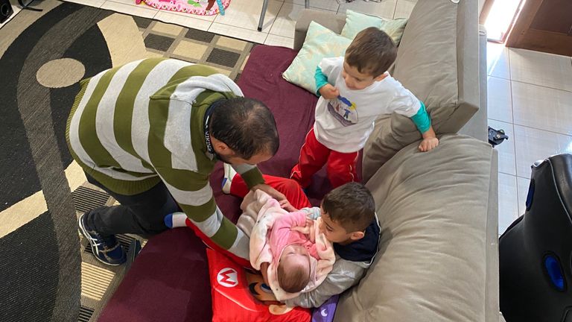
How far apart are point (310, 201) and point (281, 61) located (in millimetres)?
947

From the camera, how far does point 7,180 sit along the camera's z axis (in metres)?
2.11

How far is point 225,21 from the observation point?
319 cm

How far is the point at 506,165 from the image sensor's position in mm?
2535

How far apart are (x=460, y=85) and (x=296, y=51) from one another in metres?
1.17

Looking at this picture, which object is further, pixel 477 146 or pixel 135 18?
pixel 135 18

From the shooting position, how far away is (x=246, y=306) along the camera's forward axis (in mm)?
1355

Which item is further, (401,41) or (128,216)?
(401,41)

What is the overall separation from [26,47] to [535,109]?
11.8ft

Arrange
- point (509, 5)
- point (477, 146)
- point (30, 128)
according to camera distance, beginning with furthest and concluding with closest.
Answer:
point (509, 5) > point (30, 128) > point (477, 146)

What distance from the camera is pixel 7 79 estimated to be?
2.55m

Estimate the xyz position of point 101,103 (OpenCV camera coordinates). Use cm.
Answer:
(-54, -17, 117)

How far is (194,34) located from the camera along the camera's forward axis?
3025 millimetres

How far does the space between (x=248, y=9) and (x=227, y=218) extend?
236cm

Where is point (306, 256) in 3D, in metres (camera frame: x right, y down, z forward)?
(0.07, 0.33, 1.38)

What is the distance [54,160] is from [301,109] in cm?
139

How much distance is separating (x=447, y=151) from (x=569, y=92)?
2.26 m

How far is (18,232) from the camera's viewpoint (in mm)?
1938

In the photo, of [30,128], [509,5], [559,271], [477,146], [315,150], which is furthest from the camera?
[509,5]

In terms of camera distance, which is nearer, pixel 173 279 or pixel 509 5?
pixel 173 279

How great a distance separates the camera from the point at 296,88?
7.18 feet

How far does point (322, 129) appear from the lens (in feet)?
5.36

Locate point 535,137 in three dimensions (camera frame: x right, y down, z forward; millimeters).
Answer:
(1692, -159, 2697)
